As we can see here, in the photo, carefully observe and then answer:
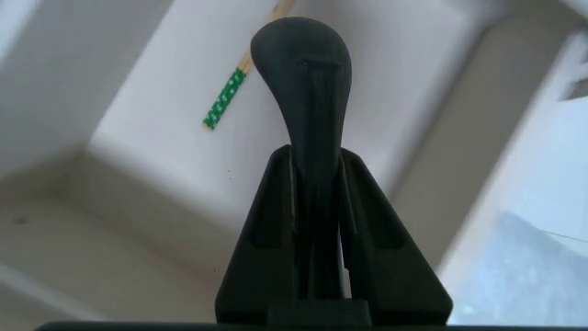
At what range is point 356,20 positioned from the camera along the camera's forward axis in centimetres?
30.5

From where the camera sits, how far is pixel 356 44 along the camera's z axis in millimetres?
301
